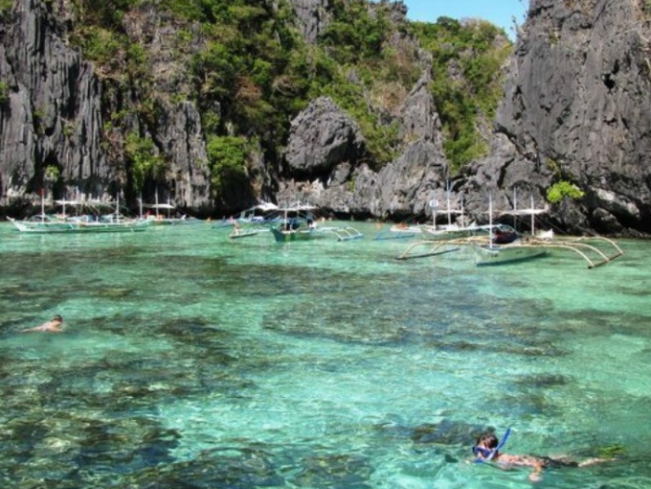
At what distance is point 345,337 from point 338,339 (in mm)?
224

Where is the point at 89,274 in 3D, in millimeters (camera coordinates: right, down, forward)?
(-7933, 1003, 23440)

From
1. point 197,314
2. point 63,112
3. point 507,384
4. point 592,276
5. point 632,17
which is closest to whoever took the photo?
point 507,384

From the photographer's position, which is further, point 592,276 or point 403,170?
point 403,170

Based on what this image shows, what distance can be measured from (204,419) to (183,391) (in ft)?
4.17

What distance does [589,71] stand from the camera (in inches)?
1578

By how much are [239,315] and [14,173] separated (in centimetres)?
4568

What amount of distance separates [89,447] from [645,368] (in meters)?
8.70

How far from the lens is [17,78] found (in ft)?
190

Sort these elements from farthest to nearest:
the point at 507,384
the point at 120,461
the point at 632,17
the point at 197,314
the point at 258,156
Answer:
the point at 258,156 → the point at 632,17 → the point at 197,314 → the point at 507,384 → the point at 120,461

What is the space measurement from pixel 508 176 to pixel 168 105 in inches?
1411

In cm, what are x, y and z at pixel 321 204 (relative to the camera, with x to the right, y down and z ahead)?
(-45, -433, 7468)

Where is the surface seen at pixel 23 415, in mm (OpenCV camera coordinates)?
(-3849, 2174, 8964)

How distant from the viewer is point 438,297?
19093 millimetres

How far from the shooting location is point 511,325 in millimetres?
15076

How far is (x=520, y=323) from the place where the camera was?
15249 millimetres

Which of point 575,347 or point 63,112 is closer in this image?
point 575,347

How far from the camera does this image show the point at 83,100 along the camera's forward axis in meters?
60.6

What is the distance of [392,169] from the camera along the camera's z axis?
68210 millimetres

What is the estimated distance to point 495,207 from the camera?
156 feet

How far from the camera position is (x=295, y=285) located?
21.7 m

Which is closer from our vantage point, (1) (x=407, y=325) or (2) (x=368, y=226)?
(1) (x=407, y=325)

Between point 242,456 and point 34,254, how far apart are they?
978 inches
